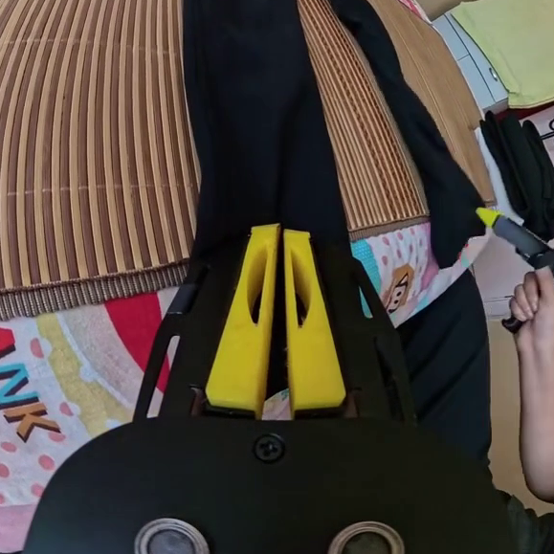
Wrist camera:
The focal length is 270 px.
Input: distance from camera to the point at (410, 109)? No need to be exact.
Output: 36 centimeters.
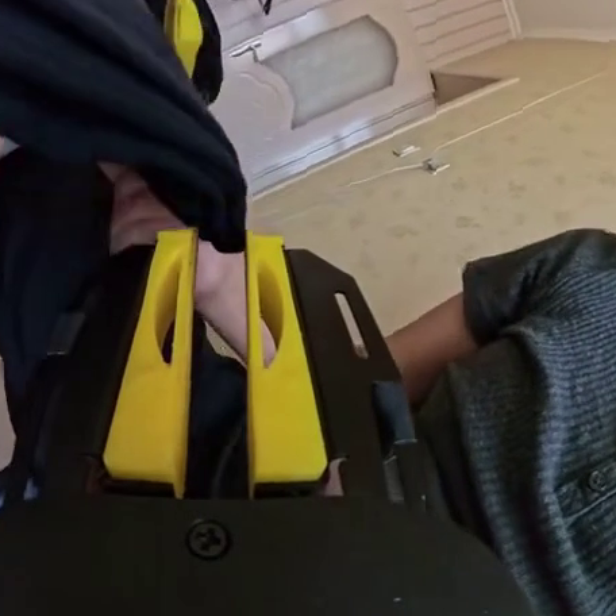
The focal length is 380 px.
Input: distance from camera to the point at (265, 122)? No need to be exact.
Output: 256 centimeters.
